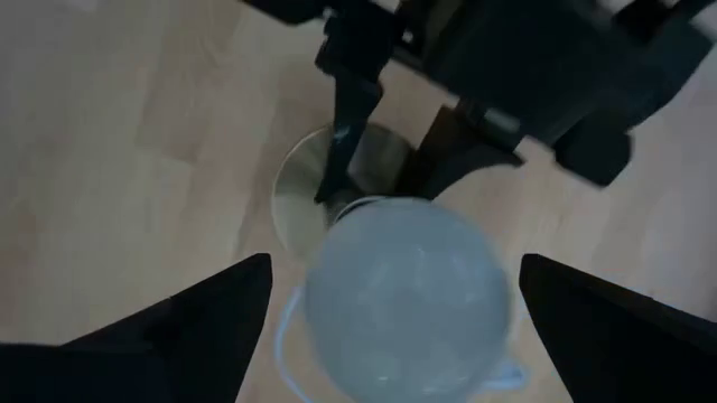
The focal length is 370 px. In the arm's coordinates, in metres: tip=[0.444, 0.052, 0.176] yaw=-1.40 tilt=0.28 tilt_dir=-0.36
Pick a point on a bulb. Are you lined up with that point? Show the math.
Bulb: pixel (406, 297)
Going straight down, the gripper lands at: (395, 265)
Gap right in the image ≈ -0.002 m
Gap up in the image ≈ -0.002 m
Image right, in the arm's axes = (cos(yaw), sin(yaw)) = (cos(-1.40), sin(-1.40)) = (0.170, -0.985)
Image up, in the arm's axes = (-sin(yaw), cos(yaw)) = (0.985, 0.170)
Move = gap right * image right + gap up * image up = -0.002 * (0.170, -0.985) + (-0.002) * (0.985, 0.170) = (-0.002, 0.002) m
New position = tip + move = (0.444, 0.052) + (-0.002, 0.002) = (0.442, 0.054) m
Distance to move = sqrt((-0.002)^2 + 0.002^2) = 0.003 m
Lined up (within 0.02 m)? 0.003 < 0.02, so yes
